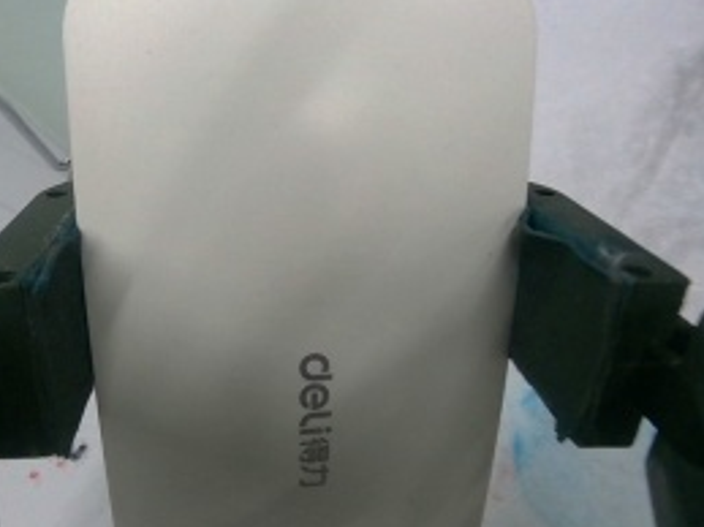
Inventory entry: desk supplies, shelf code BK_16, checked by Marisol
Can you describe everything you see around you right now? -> A smooth, pale object with rounded upper corners and a printed brand name fills the middle of the view, held between two dark gripper jaws. Behind it is a whitish surface with a blue stain at the lower right and a few small reddish spots at the lower left. Part of a pale grey-green item shows in the upper left corner.
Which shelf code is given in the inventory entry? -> The shelf code is BK_16.
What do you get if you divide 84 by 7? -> Dividing 84 by 7 gives 12.
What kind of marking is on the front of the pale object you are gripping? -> Dark grey brand lettering reading "deli" with Chinese characters
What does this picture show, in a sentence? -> It shows a pale, smooth deli-branded item held between two dark gripper jaws above a stained whitish surface.
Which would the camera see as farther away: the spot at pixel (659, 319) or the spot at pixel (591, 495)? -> spot at pixel (591, 495)
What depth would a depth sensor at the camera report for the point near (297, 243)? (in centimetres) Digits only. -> 8.5
